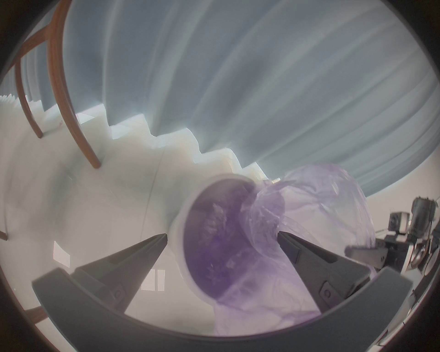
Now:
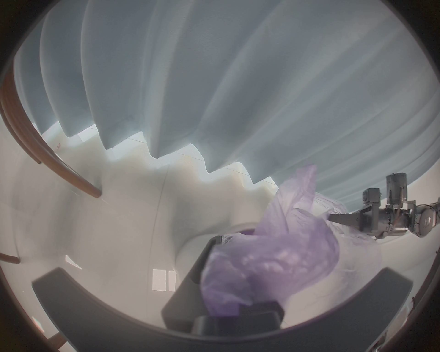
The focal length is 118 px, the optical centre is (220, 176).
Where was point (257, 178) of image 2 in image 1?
[245, 163]
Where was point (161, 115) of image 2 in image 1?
[167, 95]
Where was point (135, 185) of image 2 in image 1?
[133, 160]
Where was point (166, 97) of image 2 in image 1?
[173, 80]
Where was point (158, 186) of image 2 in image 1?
[154, 162]
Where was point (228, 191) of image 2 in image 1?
[218, 173]
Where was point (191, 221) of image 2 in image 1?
[183, 195]
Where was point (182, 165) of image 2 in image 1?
[177, 147]
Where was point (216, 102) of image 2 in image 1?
[211, 90]
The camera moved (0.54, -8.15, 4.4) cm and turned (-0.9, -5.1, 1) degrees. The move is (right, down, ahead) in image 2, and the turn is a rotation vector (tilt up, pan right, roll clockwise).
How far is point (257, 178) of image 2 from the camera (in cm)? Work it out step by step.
Match in image 1: (245, 163)
Lens distortion: small
Without the rotation = (245, 163) rotated by (0.9, 5.1, -1) degrees = (256, 160)
Disparity in y = 160 − 178 = -18 px
Pixels from centre = 160 − 176 = -16 px
Depth = (focal length × move down − pixels from centre × move ahead) / disparity = (118 × (-8.15) − (-16) × 4.4) / (-18) = (-961.7 − (-70.4)) / (-18) = -891.3 / (-18) = 49.5 cm
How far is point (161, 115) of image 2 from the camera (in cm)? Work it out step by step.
Match in image 1: (167, 95)
Lens distortion: too large to triangulate
Depth ≈ 21.3 cm
